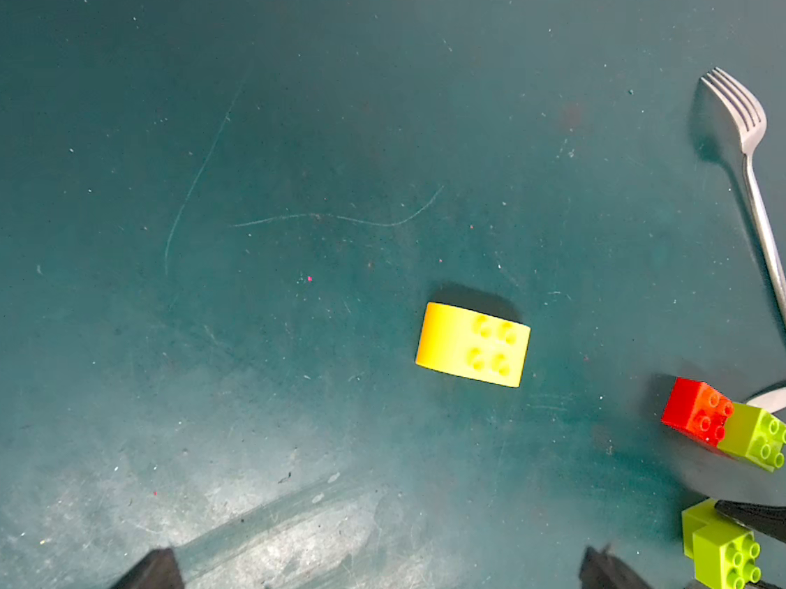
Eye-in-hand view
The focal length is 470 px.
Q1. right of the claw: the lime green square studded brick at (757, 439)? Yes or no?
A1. Yes

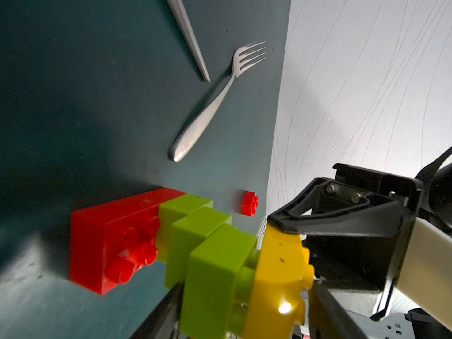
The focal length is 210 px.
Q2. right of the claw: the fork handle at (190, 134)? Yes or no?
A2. No

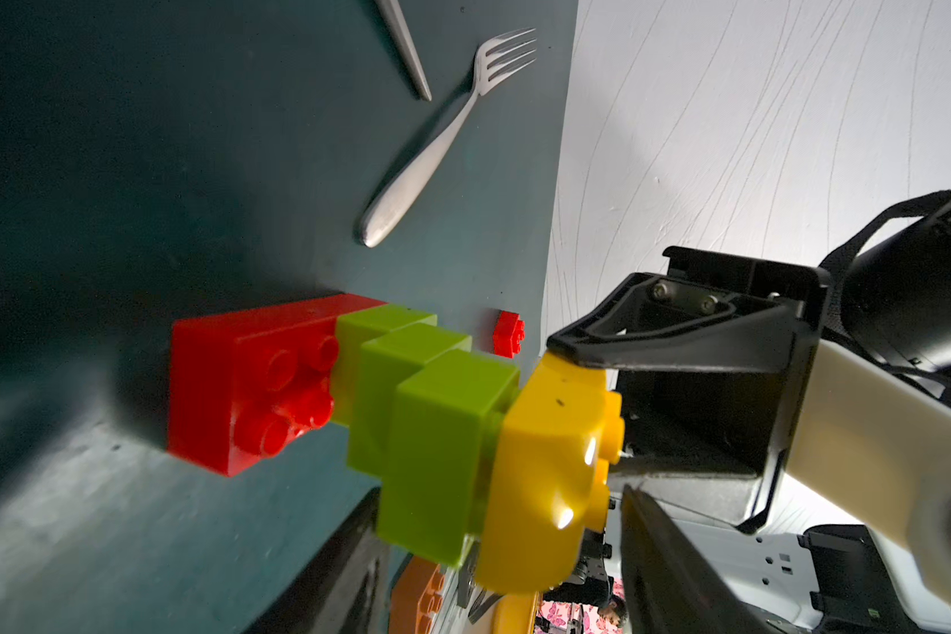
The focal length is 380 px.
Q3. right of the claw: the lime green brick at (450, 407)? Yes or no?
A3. No

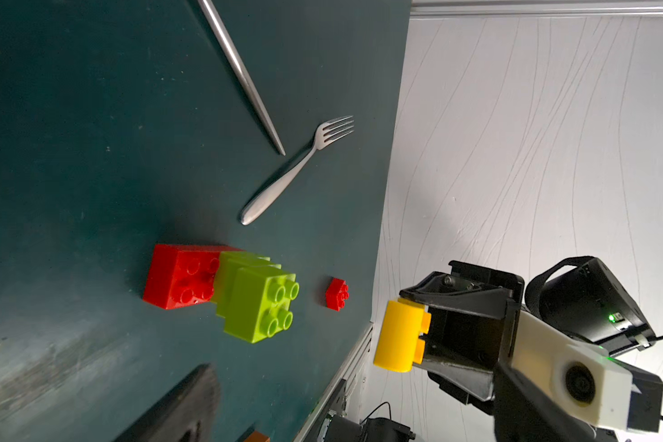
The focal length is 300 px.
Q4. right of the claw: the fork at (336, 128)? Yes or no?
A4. No

